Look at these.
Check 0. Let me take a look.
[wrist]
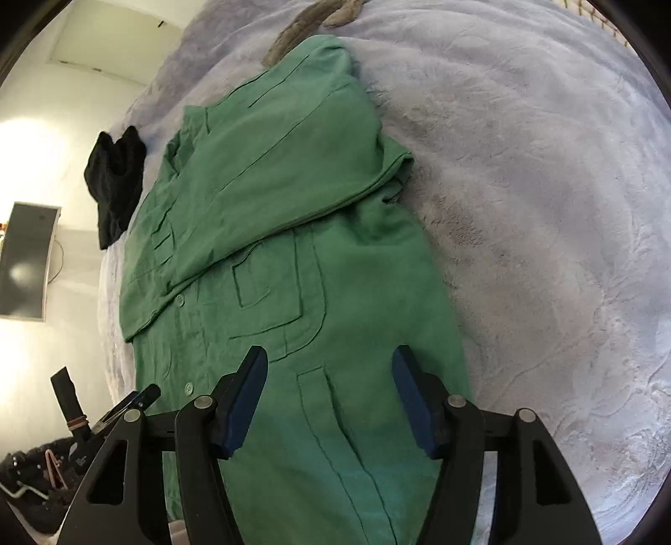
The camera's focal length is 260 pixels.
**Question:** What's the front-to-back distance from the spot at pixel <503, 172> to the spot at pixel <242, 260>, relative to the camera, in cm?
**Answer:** 9.3 centimetres behind.

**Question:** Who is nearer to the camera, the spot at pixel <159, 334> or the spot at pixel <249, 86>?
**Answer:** Closer: the spot at pixel <249, 86>

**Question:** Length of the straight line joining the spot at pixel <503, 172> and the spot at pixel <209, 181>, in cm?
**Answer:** About 26.9 centimetres.

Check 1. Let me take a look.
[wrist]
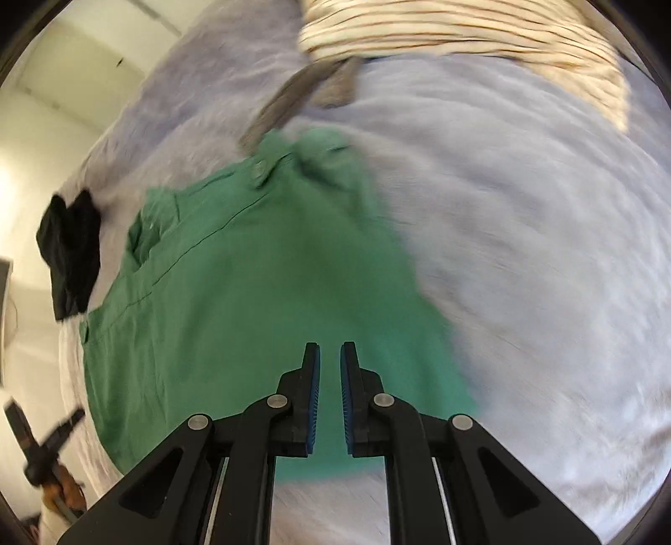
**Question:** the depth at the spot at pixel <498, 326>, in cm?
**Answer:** 13.6 centimetres, roughly.

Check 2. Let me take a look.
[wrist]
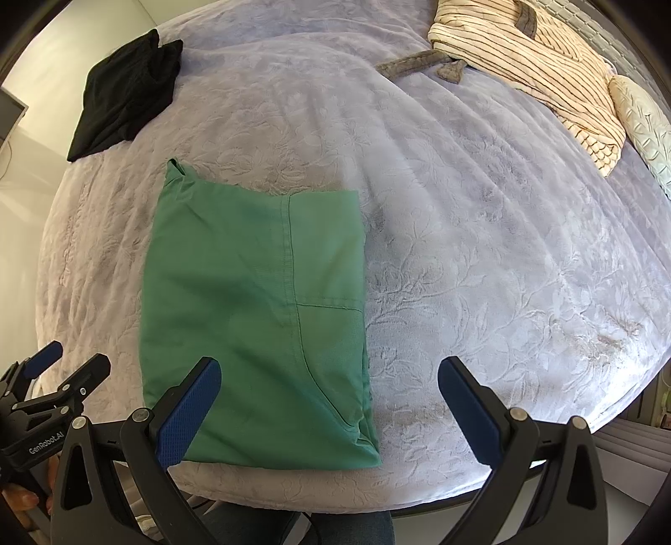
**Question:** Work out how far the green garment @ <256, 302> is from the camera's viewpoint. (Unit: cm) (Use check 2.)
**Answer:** It's roughly 26.0 centimetres from the lens.

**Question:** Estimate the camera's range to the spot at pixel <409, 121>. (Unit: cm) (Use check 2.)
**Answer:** About 28.5 centimetres from the camera.

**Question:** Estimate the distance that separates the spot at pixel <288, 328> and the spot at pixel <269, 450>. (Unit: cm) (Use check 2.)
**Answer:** They're about 13.0 centimetres apart.

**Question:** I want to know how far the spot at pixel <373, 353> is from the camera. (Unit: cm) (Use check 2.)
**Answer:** Around 23.4 centimetres.

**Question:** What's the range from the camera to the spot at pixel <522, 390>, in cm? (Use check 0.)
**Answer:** 8.4 centimetres or so.

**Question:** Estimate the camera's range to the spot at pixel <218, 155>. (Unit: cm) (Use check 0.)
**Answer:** 23.7 centimetres or so.

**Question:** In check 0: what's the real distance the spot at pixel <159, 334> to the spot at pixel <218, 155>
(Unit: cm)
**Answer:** Just about 24.1 centimetres.

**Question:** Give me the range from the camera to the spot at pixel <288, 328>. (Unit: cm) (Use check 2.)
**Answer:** Close to 24.9 centimetres.

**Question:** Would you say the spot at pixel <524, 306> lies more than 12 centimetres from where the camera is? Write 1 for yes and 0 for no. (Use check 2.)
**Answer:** 1

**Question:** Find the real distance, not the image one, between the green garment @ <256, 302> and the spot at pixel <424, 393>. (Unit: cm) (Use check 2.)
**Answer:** About 19.1 centimetres.

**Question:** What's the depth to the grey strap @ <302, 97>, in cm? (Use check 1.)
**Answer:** The grey strap @ <302, 97> sits about 24.6 centimetres away.

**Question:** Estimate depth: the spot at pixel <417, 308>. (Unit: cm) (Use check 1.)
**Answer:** It's 14.8 centimetres away.

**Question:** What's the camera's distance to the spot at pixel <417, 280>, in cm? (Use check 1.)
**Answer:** Depth: 15.2 centimetres.

